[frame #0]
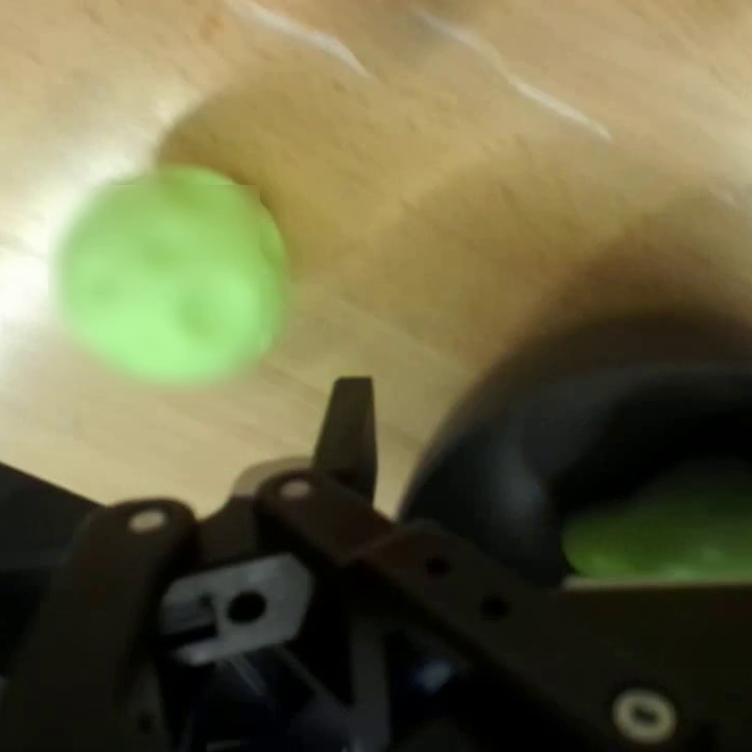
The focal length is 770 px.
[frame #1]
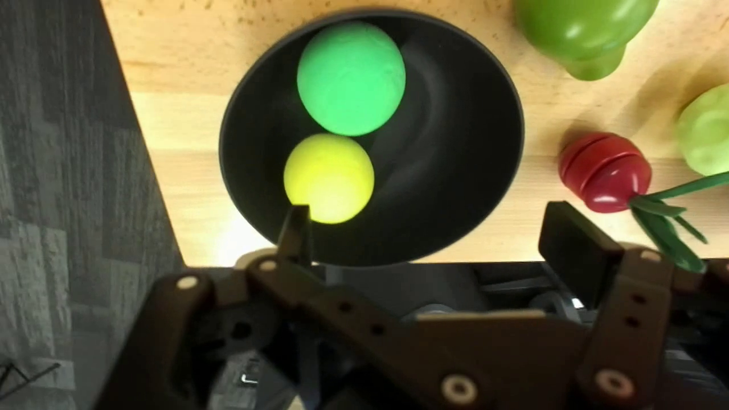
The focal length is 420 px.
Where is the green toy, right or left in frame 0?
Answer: left
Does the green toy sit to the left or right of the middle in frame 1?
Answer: right
